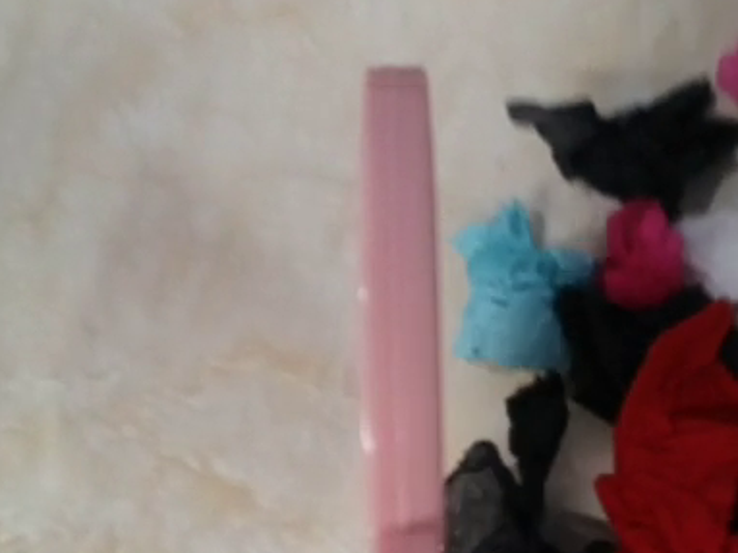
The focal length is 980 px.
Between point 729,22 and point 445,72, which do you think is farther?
point 445,72

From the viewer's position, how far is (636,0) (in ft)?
0.897

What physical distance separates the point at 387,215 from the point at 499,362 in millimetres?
151

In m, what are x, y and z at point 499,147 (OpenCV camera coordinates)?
(0.040, -0.039, 0.296)

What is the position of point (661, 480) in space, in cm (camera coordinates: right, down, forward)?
(6.5, 4.6, 21.5)

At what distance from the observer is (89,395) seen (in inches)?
15.80

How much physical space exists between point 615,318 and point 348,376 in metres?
0.106

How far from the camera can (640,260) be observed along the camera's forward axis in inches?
9.25

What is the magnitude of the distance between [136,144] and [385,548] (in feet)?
1.067

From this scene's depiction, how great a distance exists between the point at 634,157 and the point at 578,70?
49mm

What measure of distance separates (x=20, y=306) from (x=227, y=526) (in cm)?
16.9

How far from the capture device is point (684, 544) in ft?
0.667

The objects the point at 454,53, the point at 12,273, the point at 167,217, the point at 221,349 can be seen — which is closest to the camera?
the point at 454,53

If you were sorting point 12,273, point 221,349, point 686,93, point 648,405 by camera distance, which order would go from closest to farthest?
1. point 648,405
2. point 686,93
3. point 221,349
4. point 12,273

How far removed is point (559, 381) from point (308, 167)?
0.128m

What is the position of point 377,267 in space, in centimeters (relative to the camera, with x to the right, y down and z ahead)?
(0.1, -0.1, 11.6)

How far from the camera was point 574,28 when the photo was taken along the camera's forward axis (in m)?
0.286

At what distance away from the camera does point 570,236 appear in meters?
0.277

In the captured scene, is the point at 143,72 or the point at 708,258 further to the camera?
the point at 143,72

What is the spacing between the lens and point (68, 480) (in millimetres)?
401

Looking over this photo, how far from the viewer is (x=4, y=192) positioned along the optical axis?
0.471m

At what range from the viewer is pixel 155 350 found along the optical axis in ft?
1.244

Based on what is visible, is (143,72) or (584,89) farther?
(143,72)
